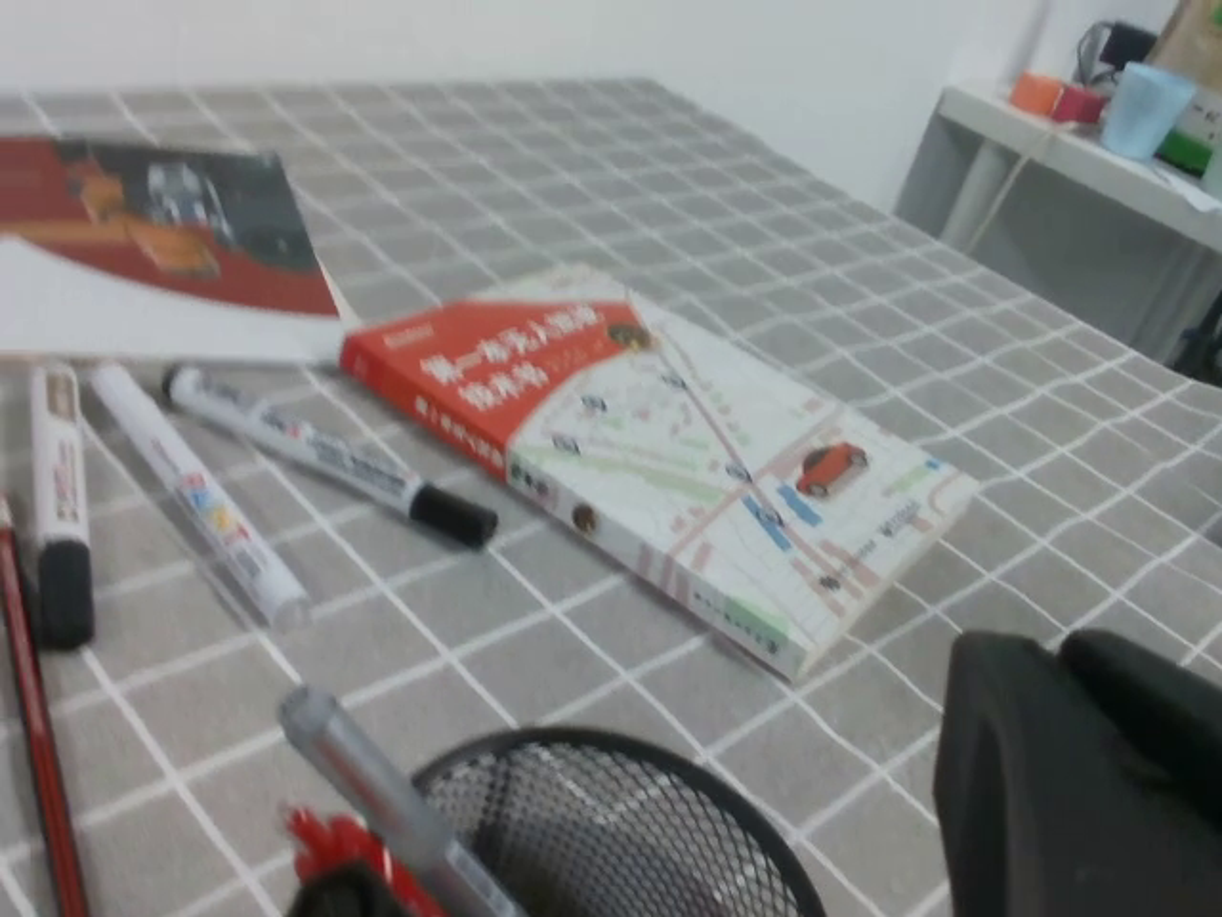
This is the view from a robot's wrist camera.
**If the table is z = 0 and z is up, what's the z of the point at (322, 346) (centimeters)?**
It's 0.0 centimeters up.

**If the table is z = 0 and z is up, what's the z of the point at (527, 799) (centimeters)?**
Its height is 2.6 centimeters.

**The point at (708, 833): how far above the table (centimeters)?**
It's 2.5 centimeters up.

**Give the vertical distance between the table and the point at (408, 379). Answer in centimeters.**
It's 1.6 centimeters up.

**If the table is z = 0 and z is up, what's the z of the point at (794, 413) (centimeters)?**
It's 1.5 centimeters up.

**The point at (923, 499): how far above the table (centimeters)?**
It's 1.6 centimeters up.

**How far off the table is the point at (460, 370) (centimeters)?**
Its height is 1.6 centimeters.

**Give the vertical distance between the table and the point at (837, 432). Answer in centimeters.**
It's 1.6 centimeters up.

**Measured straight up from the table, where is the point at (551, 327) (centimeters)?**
It's 1.5 centimeters up.

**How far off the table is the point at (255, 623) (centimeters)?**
Its height is 0.0 centimeters.

